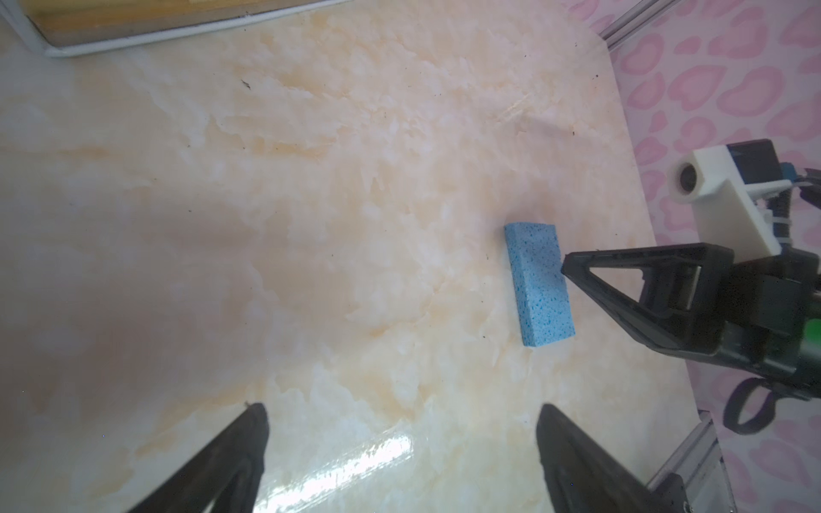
Are my finger tips less than 550 mm off from the blue sponge? (Y/N)
=> Y
